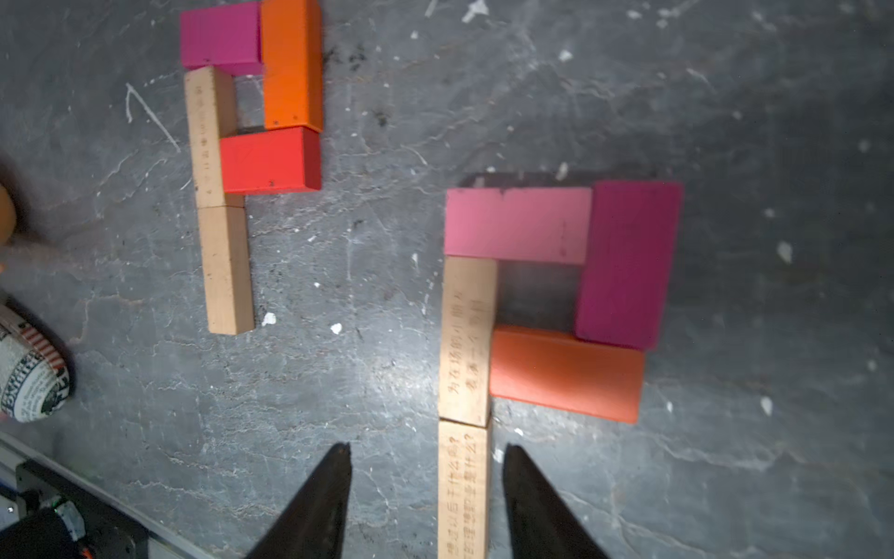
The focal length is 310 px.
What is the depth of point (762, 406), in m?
0.125
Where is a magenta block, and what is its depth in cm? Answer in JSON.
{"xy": [634, 214], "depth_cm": 12.0}
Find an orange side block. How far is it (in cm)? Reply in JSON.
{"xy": [557, 371], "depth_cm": 13.5}
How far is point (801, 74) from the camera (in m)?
0.112
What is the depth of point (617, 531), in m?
0.148
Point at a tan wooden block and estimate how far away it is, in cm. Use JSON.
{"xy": [470, 274], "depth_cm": 14.5}
